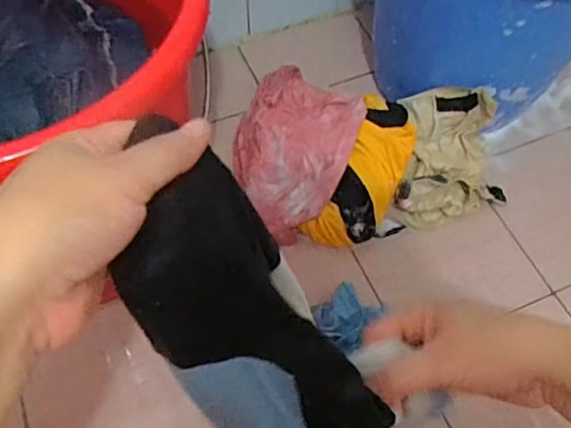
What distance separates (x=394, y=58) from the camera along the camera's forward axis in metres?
0.730

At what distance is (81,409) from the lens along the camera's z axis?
606mm

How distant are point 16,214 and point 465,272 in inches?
23.75

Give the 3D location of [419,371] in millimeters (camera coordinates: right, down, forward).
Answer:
(77, 91, 333)

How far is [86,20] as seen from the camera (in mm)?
572

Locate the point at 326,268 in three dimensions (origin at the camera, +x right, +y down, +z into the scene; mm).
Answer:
(50, 66, 706)

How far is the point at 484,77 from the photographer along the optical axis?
0.678 m

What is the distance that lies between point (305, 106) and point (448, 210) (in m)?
0.214

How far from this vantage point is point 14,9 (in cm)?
58.8

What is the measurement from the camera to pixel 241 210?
0.305 m

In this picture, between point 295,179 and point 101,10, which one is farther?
point 295,179

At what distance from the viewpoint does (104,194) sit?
0.214 metres

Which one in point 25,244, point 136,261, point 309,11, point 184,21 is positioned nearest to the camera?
point 25,244

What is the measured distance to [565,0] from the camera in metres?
0.568

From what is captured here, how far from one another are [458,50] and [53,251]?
1.890ft

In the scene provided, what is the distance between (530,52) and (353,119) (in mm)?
203

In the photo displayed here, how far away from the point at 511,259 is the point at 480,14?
0.960 feet

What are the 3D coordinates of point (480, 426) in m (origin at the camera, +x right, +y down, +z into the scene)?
(0.203, 0.223, 0.607)

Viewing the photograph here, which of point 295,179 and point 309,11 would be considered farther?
point 309,11

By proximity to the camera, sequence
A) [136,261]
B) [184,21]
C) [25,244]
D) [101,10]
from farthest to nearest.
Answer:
[101,10] → [184,21] → [136,261] → [25,244]

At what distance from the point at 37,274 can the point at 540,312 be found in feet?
1.984

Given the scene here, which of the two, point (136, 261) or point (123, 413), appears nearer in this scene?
point (136, 261)

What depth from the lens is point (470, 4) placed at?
599mm
